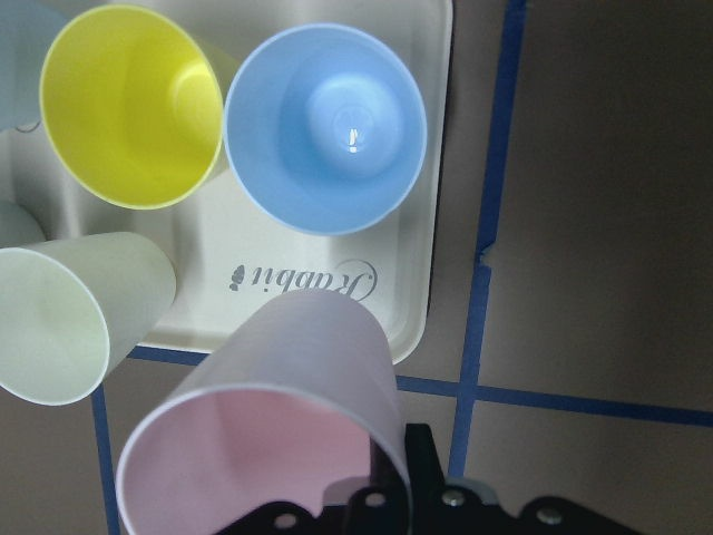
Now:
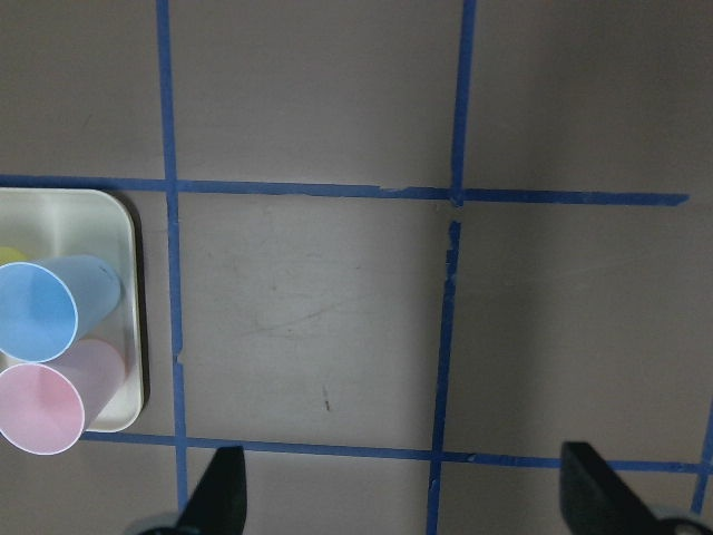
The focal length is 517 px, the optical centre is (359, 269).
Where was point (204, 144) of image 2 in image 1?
out of view
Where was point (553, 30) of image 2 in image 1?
out of view
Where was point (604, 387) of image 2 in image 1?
out of view
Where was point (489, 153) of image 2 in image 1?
out of view
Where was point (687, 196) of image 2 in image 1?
out of view
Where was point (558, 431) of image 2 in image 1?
out of view
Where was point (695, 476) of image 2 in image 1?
out of view
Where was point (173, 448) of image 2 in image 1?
[453, 400]
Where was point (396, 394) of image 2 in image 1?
out of view
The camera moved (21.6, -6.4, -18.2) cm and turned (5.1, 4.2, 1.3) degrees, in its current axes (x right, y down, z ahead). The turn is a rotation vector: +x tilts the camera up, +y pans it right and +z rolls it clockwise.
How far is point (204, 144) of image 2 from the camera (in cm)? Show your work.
Match in image 1: out of view, so can't triangulate
Estimated depth ≈ 43.1 cm
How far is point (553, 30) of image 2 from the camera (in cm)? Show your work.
Match in image 1: out of view, so can't triangulate
Estimated depth ≈ 39.6 cm
